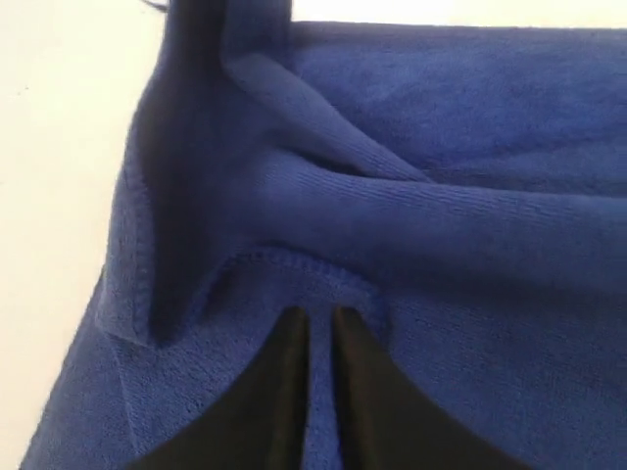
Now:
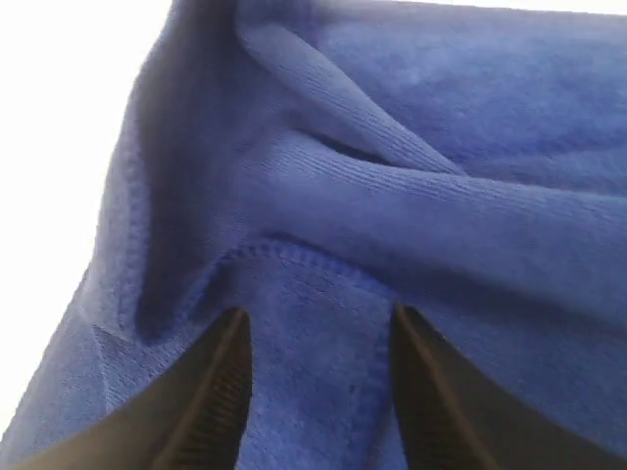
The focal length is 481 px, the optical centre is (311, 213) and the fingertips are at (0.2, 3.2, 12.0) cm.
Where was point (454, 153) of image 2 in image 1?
[421, 160]
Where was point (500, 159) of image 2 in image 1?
[461, 163]
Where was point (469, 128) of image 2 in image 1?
[433, 137]
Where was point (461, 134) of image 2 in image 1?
[427, 143]
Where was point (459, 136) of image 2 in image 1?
[425, 145]
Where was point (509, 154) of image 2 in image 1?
[469, 158]
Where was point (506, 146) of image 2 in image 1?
[465, 151]
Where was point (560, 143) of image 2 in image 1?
[512, 147]
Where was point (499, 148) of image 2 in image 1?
[460, 153]
